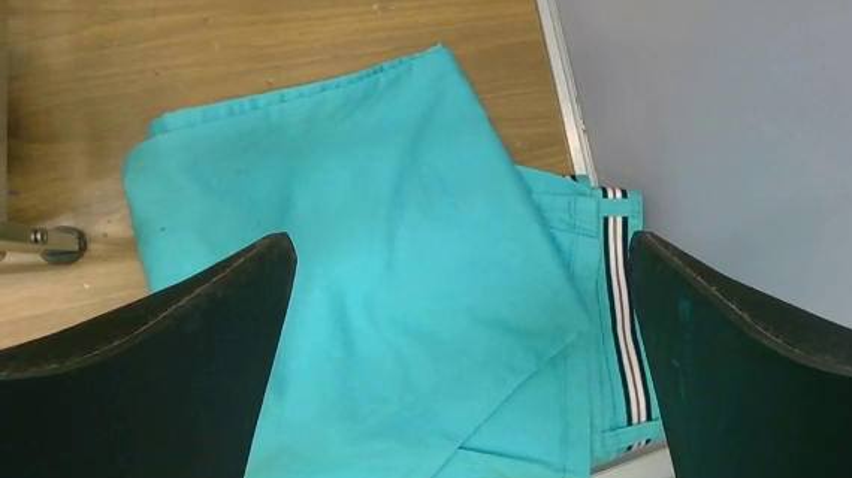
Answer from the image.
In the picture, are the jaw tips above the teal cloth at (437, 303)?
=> yes
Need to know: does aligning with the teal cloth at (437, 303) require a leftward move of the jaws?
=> yes
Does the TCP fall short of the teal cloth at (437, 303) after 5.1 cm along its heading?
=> yes
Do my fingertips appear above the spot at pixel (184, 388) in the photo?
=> yes
